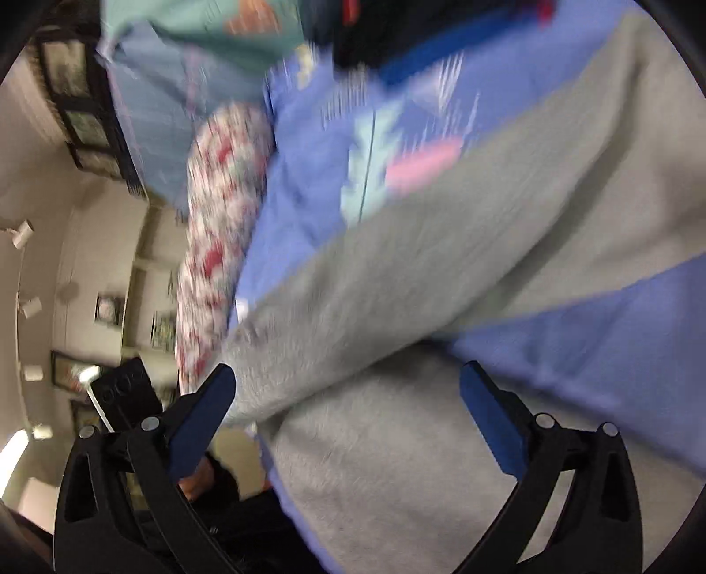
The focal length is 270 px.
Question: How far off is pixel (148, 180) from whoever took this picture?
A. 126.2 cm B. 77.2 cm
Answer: A

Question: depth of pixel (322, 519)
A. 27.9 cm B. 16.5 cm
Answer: B

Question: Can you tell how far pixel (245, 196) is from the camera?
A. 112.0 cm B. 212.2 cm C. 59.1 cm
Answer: C

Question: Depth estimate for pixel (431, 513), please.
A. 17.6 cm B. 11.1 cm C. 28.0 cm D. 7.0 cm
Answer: B

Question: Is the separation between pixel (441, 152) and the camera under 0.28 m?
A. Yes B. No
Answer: A

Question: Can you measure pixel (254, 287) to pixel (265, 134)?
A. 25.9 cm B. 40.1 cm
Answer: B

